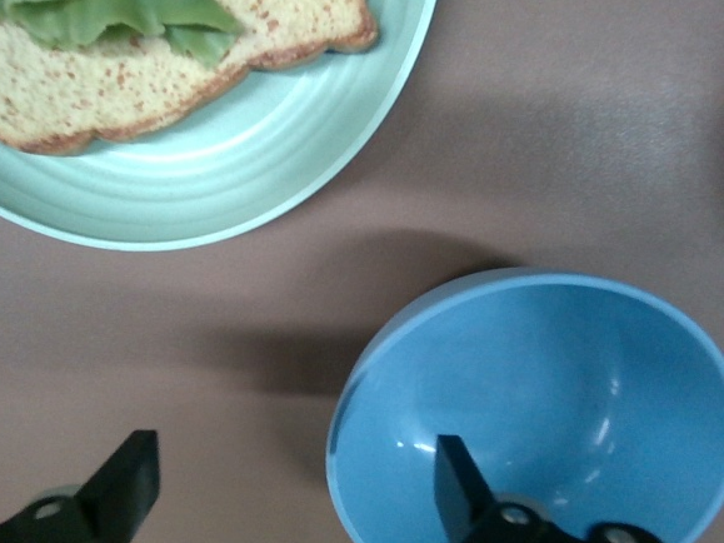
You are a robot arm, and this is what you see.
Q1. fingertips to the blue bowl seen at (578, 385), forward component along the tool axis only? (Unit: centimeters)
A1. Around 3.6 cm forward.

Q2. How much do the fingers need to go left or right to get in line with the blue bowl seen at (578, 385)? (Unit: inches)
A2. Approximately 4.5 in to the right.

